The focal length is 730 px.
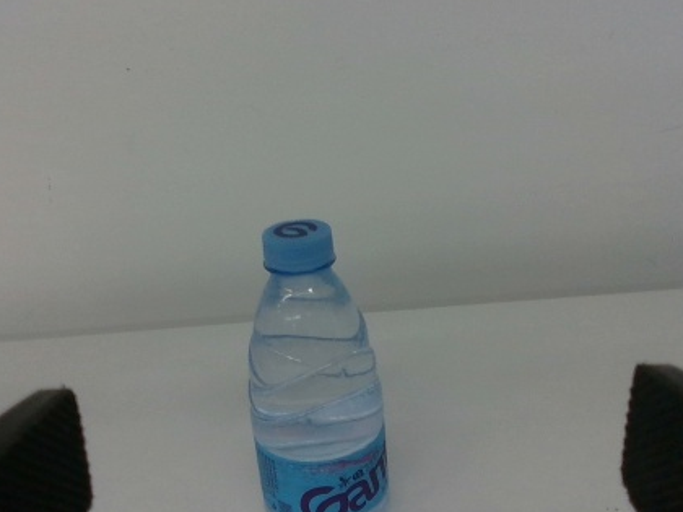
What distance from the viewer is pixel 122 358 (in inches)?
21.85

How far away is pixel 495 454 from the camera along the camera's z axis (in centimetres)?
42.8

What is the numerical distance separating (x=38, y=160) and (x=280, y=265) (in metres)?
0.367

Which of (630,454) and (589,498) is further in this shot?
(589,498)

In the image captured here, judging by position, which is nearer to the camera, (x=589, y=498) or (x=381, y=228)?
(x=589, y=498)

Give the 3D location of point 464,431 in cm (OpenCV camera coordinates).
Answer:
(7.4, 10.7, 44.9)

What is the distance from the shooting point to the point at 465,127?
1.965ft

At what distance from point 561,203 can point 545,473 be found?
282mm

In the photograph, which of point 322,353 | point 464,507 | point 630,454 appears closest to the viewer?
point 630,454

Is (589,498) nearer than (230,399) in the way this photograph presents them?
Yes

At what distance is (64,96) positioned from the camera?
1.879ft

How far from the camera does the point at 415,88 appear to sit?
0.584 metres

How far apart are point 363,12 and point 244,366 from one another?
28.1 centimetres

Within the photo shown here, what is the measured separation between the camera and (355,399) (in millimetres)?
328

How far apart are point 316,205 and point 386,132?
84 millimetres

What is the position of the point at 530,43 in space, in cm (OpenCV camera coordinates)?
(14.6, -16.5, 57.5)

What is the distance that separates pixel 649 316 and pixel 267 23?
365 millimetres

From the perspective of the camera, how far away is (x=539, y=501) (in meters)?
0.390

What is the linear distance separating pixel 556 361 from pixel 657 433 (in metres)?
0.422

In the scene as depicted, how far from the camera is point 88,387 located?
52.4 centimetres

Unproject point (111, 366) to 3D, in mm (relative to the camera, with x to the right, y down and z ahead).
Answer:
(-172, 83, 546)

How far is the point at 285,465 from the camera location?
33.0 centimetres

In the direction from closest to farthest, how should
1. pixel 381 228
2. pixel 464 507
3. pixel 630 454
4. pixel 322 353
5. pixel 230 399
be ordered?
pixel 630 454
pixel 322 353
pixel 464 507
pixel 230 399
pixel 381 228
